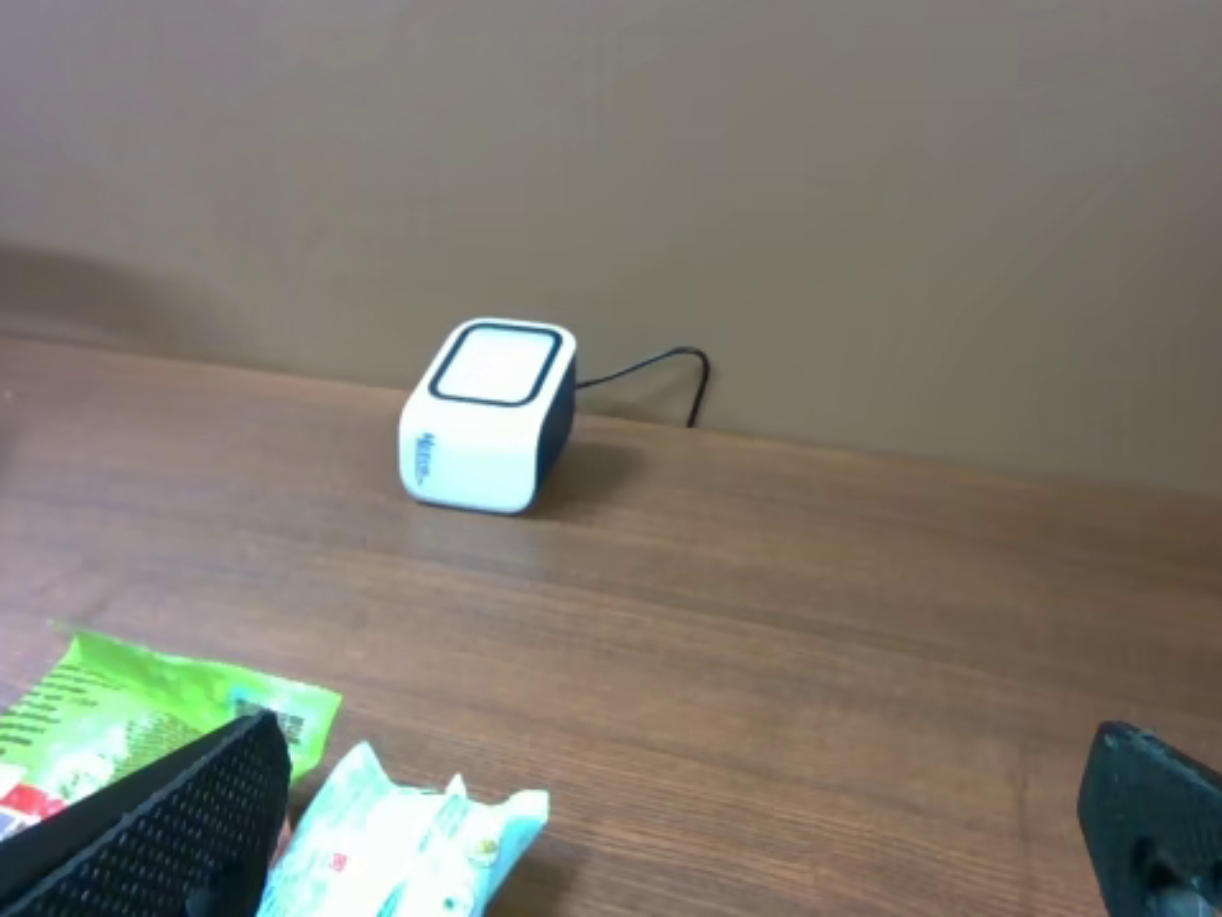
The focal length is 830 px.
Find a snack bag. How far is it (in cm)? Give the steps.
Pixel: (406, 852)
Edges: (298, 826), (502, 880)
Apparent size = sqrt((502 - 298)**2 + (880 - 826)**2) = 211 px
Real size ~ 6.9 cm
Depth = focal length * real size / apparent size = 830 * 6.9 / 211 = 27.1 cm
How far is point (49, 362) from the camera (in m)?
0.701
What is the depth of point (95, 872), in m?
0.065
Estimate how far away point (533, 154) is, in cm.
58.3
